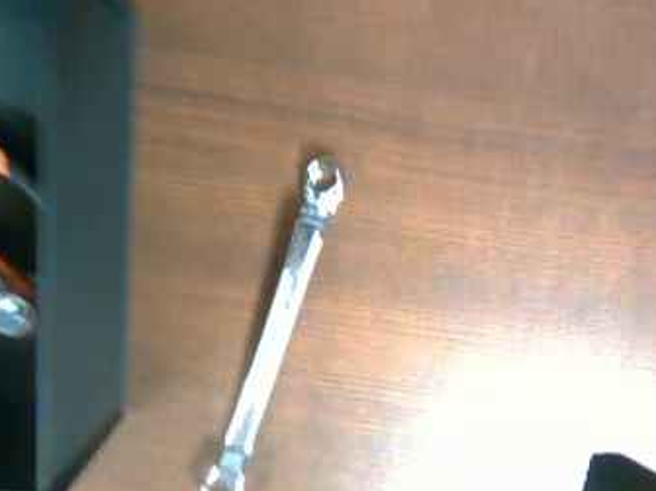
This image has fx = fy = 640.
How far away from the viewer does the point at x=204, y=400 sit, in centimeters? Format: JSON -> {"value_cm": 28.5}
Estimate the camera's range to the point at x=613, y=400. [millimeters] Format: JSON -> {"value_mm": 289}
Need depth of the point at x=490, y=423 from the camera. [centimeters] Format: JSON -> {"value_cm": 29.0}
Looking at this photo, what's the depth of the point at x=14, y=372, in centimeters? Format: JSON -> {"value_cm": 27.8}
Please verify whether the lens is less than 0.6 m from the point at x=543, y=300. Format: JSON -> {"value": true}
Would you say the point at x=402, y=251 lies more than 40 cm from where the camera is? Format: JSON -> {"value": false}
